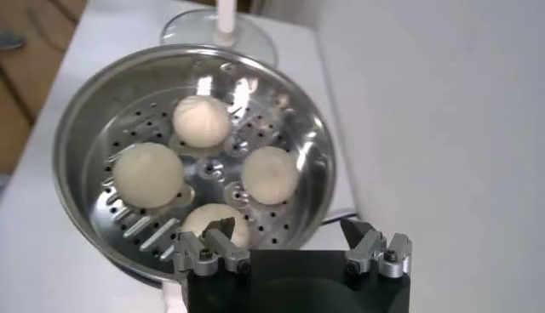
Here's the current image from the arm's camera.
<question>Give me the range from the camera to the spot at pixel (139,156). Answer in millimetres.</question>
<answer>303</answer>
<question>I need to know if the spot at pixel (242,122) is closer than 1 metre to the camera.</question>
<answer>Yep.</answer>
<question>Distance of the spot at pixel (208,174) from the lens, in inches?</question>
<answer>14.3</answer>
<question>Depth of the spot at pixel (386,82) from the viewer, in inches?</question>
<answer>20.7</answer>
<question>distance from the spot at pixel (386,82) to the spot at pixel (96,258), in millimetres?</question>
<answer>568</answer>
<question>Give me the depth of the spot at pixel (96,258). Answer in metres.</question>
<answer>0.411</answer>
